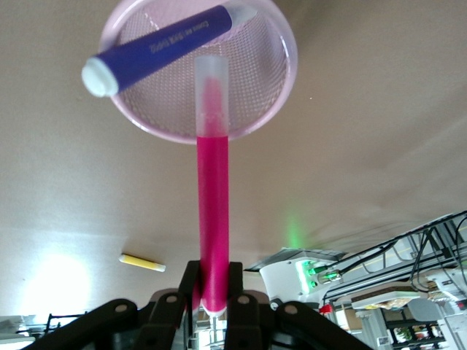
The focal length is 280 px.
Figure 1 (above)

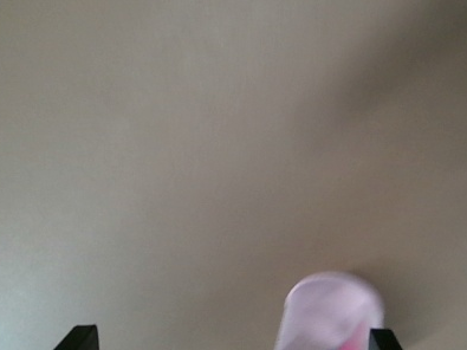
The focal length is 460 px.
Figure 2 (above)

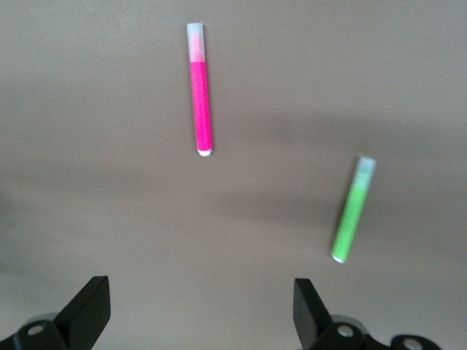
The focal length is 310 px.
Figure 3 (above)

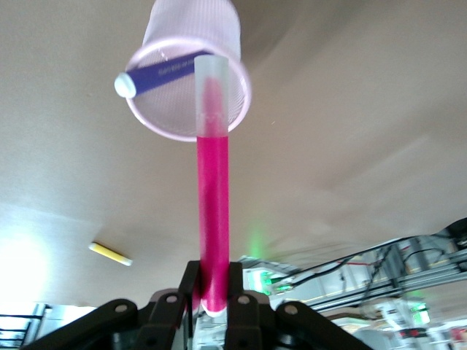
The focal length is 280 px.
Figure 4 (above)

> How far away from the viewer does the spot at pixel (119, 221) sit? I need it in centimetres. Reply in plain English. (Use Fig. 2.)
Somewhere near 40.5 centimetres.
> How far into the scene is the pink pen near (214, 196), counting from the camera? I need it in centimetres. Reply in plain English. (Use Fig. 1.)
Depth: 13.4 centimetres.
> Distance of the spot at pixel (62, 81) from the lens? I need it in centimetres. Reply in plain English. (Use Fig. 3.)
Its depth is about 32.7 centimetres.
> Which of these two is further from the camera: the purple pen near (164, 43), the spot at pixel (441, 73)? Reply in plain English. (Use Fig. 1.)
The spot at pixel (441, 73) is farther.
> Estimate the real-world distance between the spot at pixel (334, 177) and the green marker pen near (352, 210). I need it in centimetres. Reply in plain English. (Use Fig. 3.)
Around 4.4 centimetres.
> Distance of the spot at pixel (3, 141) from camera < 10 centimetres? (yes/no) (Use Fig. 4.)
No
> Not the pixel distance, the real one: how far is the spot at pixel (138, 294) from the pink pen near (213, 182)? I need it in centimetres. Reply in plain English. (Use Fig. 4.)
Around 101.6 centimetres.
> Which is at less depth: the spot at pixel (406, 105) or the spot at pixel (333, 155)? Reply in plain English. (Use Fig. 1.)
I'd say the spot at pixel (406, 105).
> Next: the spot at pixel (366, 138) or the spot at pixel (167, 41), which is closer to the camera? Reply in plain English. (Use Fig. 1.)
Looks like the spot at pixel (167, 41).
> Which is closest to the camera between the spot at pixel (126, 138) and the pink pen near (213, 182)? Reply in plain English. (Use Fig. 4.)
It's the pink pen near (213, 182).
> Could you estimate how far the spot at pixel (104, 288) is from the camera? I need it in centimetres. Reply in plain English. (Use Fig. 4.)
Its depth is about 91.2 centimetres.
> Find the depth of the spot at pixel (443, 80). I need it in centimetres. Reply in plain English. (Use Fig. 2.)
Depth: 27.7 centimetres.
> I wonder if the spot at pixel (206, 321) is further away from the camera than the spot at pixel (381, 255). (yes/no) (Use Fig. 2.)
Yes
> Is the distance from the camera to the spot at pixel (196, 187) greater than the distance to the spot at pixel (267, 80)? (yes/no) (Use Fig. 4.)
Yes
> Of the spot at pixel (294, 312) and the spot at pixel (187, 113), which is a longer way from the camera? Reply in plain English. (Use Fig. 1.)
The spot at pixel (187, 113) sits farther back.
